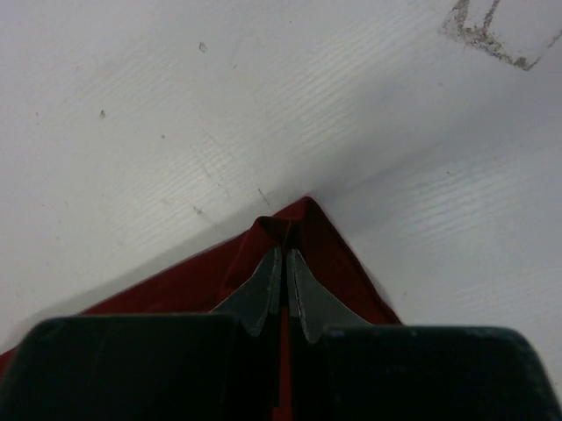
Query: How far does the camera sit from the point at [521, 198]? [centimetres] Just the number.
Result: 17
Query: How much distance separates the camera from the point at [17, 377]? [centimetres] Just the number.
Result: 3
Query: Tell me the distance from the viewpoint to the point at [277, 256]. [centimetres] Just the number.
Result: 13
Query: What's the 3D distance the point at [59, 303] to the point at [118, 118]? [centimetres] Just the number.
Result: 16
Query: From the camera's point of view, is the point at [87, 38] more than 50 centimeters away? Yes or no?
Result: No.
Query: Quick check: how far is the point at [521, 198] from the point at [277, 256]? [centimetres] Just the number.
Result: 13
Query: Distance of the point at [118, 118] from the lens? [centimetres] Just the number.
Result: 20
